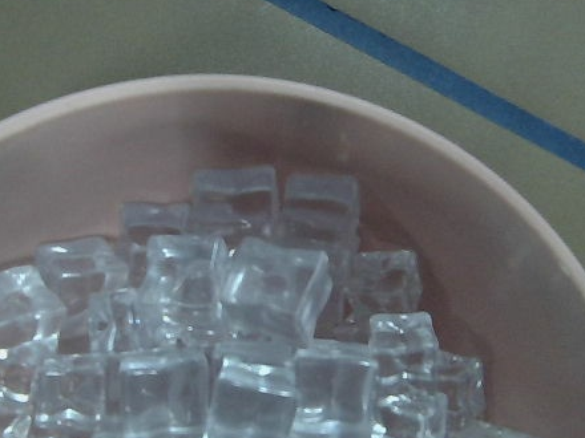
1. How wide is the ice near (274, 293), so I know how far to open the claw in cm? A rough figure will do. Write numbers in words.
Three centimetres
